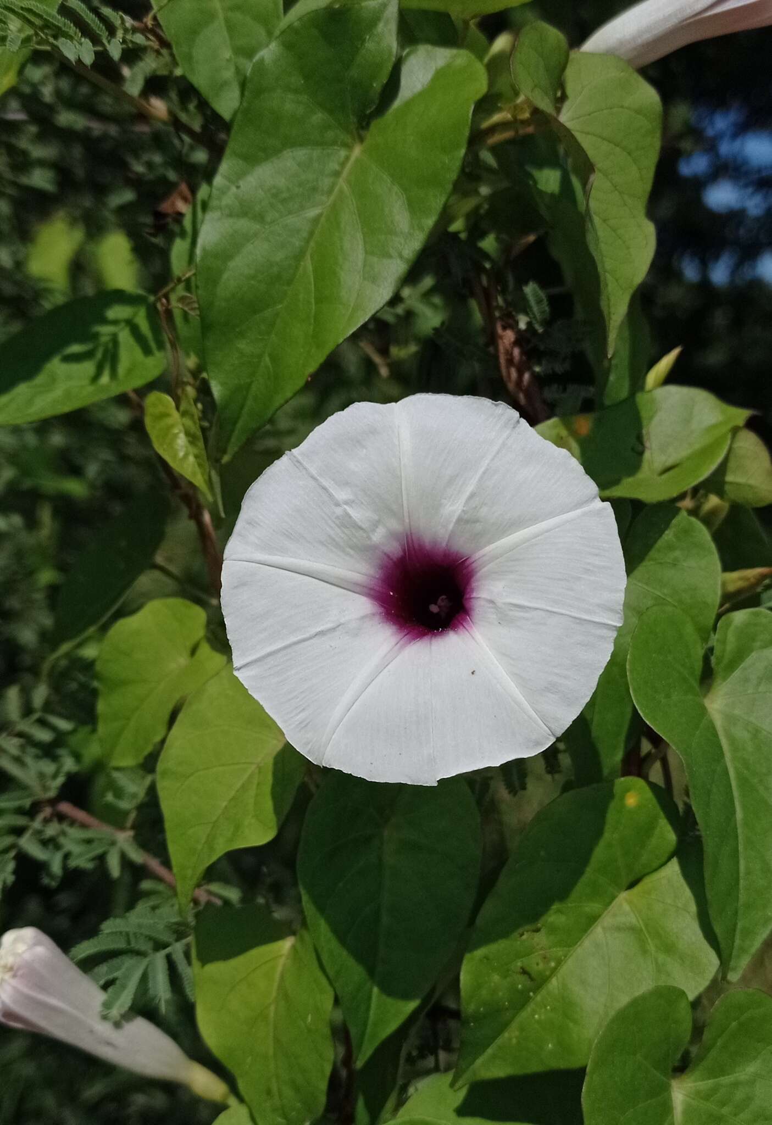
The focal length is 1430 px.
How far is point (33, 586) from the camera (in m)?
0.373
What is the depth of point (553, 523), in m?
0.218
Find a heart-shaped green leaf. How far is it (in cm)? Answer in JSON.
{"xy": [579, 930], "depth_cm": 24.1}
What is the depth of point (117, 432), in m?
0.361
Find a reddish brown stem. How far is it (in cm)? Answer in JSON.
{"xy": [122, 833], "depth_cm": 29.6}
